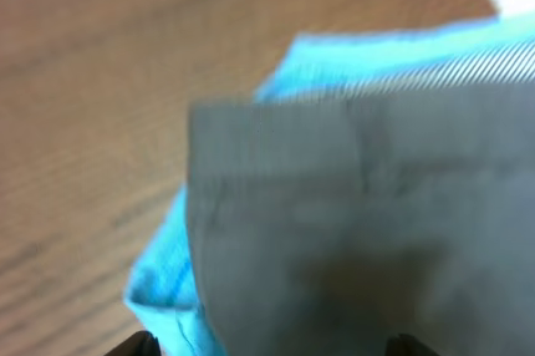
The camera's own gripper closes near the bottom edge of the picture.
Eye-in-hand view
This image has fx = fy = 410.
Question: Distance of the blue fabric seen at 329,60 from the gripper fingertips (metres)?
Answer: 0.139 m, roughly.

